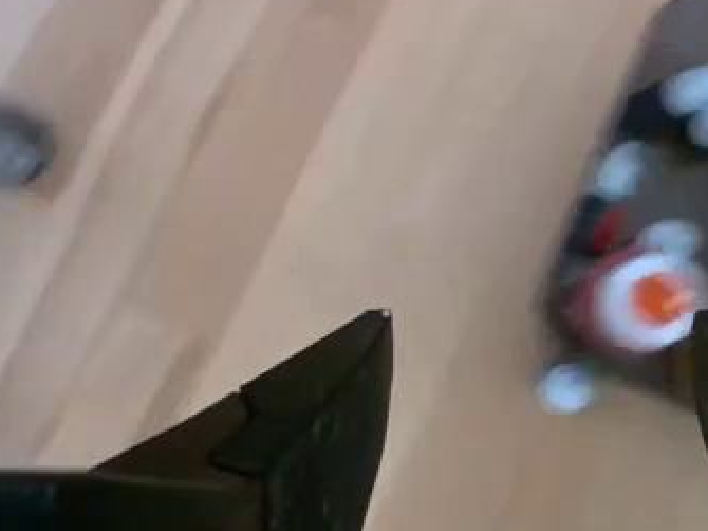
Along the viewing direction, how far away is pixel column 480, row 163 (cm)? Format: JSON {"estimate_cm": 30.0}
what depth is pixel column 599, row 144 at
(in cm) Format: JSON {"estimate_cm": 29.5}
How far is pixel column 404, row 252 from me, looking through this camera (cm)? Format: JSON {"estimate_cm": 30.2}
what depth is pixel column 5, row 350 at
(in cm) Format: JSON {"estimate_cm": 31.9}
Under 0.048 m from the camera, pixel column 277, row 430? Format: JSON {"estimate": false}
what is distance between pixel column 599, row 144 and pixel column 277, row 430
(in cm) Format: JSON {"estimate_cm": 26.2}
